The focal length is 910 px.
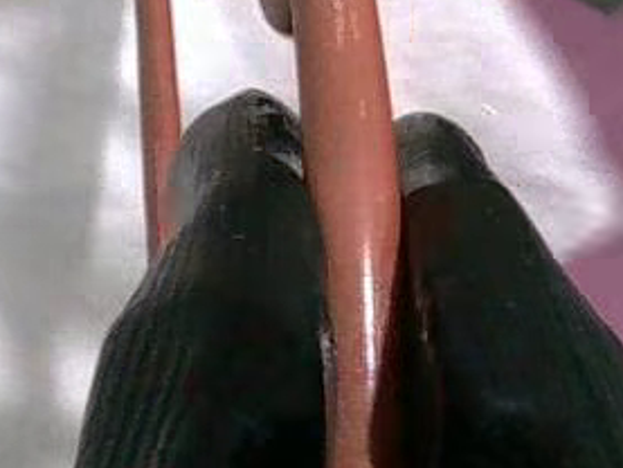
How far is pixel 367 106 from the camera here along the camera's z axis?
77mm

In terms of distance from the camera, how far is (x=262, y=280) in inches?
2.55

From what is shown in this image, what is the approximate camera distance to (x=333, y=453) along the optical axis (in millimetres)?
68

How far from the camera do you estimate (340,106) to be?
0.076 m

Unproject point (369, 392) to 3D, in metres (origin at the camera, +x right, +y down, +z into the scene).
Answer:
(0.004, 0.012, 0.069)

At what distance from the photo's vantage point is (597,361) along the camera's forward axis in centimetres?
6.3

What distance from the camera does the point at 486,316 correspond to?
0.064m

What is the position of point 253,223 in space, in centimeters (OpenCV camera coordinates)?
(-0.4, -0.1, 7.0)

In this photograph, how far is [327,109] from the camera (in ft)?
0.251

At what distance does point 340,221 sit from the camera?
0.074m
